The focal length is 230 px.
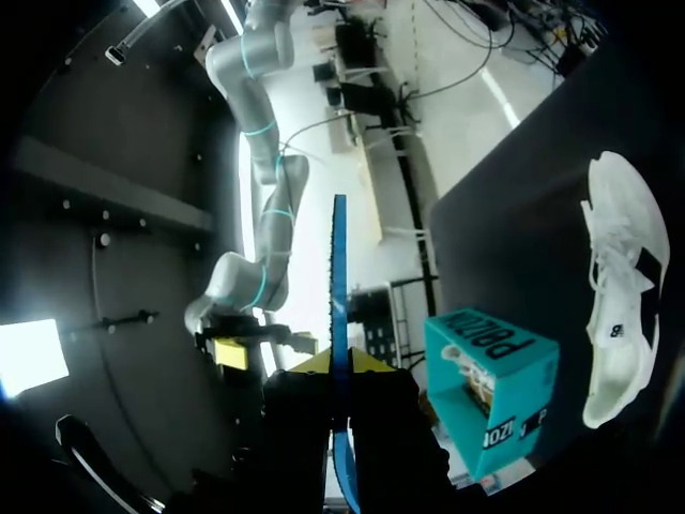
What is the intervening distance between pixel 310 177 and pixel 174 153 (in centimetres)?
213.7

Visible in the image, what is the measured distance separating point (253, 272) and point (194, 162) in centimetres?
360.0

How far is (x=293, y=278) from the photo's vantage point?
3.177 metres

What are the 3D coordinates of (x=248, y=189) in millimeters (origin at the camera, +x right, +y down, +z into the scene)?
(-1408, -1105, 3060)

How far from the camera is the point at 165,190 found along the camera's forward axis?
7.001 feet

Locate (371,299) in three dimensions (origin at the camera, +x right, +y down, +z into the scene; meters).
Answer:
(0.361, 0.453, 2.767)

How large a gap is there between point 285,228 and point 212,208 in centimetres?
331.8

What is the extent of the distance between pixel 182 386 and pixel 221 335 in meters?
2.750

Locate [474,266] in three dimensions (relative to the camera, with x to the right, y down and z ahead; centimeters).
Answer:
(36.8, 0.9, 55.6)

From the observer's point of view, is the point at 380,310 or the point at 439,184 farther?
the point at 380,310

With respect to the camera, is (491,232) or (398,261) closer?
(491,232)

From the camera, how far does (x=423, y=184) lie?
2756 millimetres

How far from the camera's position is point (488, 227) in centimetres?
45.5

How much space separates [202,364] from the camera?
7.876 feet

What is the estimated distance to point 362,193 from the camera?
125.24 inches

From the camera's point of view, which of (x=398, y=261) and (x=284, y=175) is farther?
(x=398, y=261)

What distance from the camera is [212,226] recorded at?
288.3 cm

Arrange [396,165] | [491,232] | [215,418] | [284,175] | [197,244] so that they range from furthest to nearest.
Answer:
[396,165] → [197,244] → [215,418] → [284,175] → [491,232]

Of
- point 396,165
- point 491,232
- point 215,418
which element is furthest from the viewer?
point 396,165

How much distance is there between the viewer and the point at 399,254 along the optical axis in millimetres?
3143

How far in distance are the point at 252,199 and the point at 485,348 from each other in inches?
138.67

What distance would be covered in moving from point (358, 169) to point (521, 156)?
3.161 m

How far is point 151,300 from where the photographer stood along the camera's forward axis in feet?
5.836
